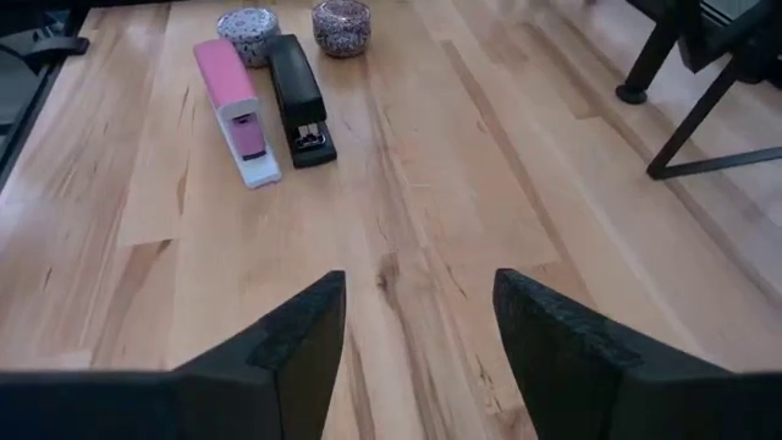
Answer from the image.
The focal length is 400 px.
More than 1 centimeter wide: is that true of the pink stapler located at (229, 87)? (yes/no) Yes.
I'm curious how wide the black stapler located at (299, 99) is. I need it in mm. Roughly 31 millimeters.
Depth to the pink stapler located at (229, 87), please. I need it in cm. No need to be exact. Roughly 27 centimeters.
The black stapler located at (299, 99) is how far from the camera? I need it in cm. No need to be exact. Roughly 29 centimeters.
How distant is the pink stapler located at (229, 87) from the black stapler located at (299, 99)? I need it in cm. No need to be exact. Roughly 5 centimeters.
